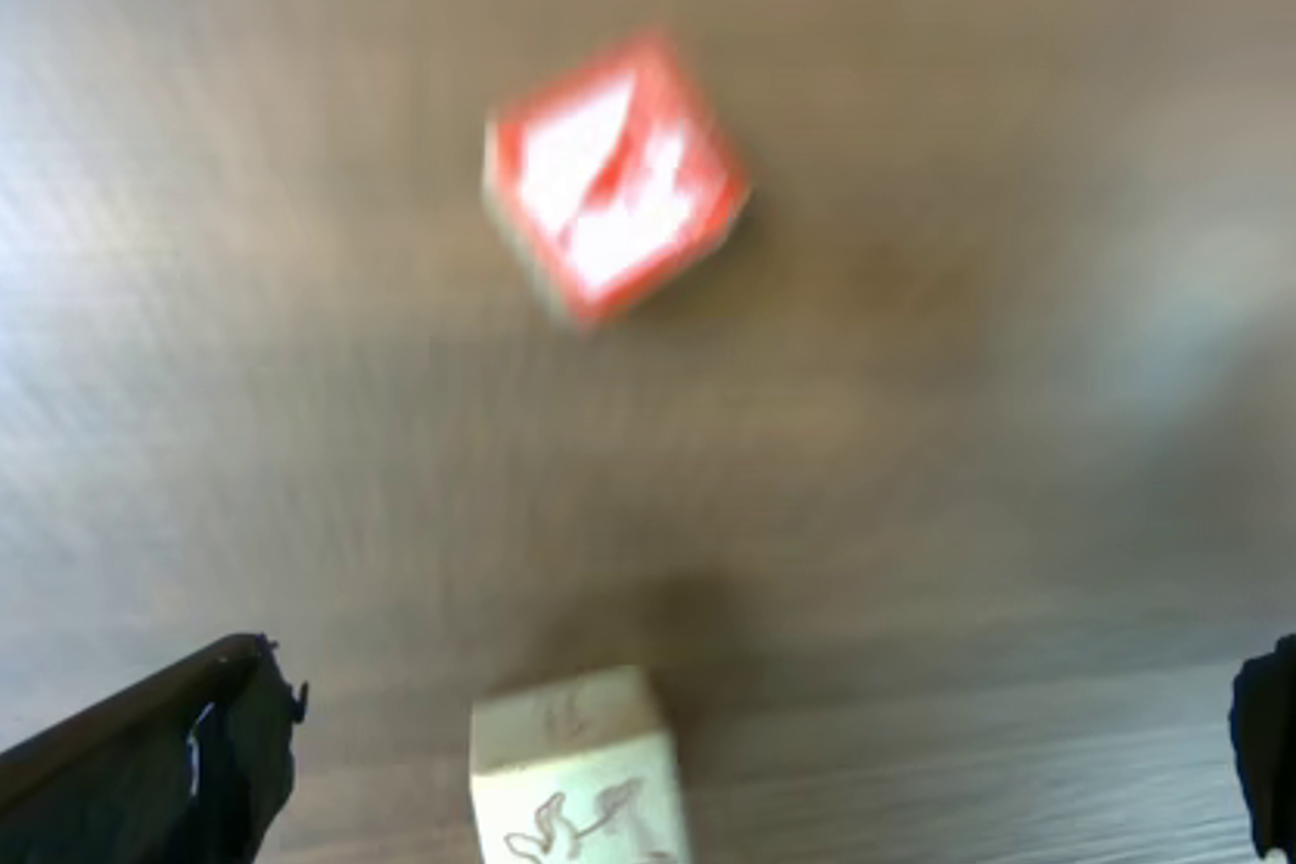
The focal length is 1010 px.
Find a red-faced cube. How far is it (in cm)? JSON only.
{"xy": [613, 175], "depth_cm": 15.6}
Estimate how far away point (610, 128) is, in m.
0.156
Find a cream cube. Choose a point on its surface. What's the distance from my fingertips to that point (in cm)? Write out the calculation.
Where the fingertips would meet: pixel (773, 689), depth ≈ 9.5 cm
Cream cube: pixel (579, 781), depth ≈ 15.8 cm
Forward = object depth − fingertip depth = 15.8 − 9.5 = 6.3 cm
Right of the fingertips ≈ -3.1 cm
Down from the fingertips ≈ 3.7 cm
Straight-line distance = √(forward² + right² + down²) = √(6.3² + (-3.1)² + 3.7²) = 7.9 cm
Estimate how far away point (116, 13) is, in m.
0.164
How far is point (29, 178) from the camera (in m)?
0.161
